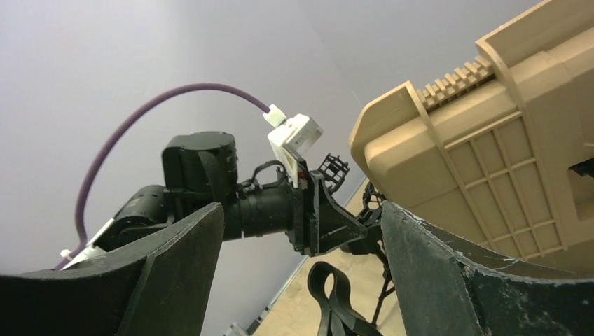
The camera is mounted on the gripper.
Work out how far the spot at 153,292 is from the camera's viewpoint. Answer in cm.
It's about 7.3 centimeters away.
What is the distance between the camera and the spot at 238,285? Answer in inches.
Its depth is about 31.3 inches.
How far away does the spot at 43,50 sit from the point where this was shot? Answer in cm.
Close to 56.7 centimeters.
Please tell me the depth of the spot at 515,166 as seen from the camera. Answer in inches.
Looks like 8.9 inches.
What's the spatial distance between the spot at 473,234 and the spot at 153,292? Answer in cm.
That's roughly 28.7 centimeters.
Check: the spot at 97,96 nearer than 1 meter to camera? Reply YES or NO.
YES
